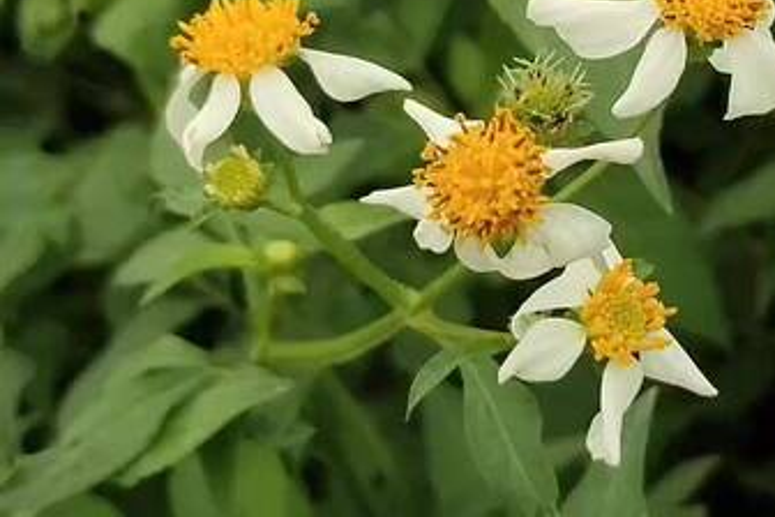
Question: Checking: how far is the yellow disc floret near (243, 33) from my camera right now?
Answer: The yellow disc floret near (243, 33) sits about 26.2 centimetres away.

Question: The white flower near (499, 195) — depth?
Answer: About 25.0 centimetres from the camera.

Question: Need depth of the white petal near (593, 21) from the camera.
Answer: It's roughly 26.0 centimetres from the lens.

